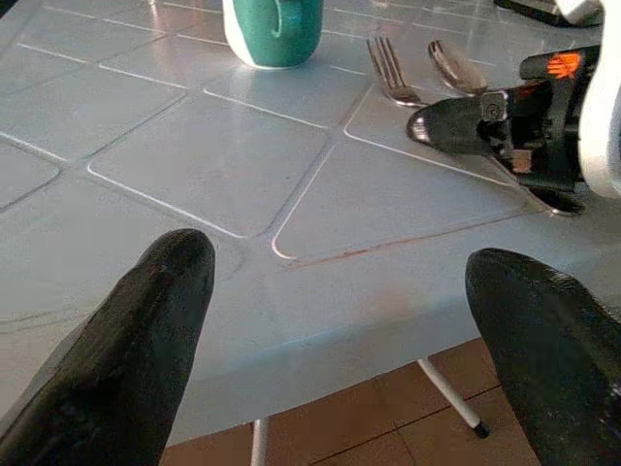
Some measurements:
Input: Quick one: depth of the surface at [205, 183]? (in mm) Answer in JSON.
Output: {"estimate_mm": 180}
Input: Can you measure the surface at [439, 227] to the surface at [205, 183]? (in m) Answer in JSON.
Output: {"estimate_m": 0.106}
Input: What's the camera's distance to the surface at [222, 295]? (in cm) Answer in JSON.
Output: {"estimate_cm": 13.0}
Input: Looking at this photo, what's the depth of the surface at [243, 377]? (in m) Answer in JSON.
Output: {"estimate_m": 0.115}
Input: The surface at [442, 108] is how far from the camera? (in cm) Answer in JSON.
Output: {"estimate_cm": 20.0}
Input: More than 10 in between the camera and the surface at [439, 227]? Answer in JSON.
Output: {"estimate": false}
